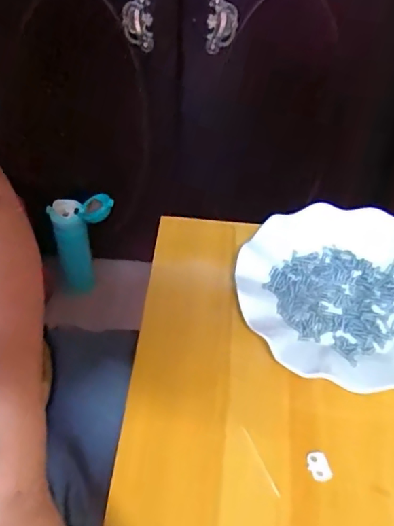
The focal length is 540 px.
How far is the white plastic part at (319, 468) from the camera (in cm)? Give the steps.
Edge pixels: (312, 450), (324, 482)
Real size ≈ 2.3 cm
Apparent size = sqrt((324 - 312)^2 + (482 - 450)^2) = 34 px
Depth = focal length * real size / apparent size = 540 * 2.3 / 34 = 36.5 cm
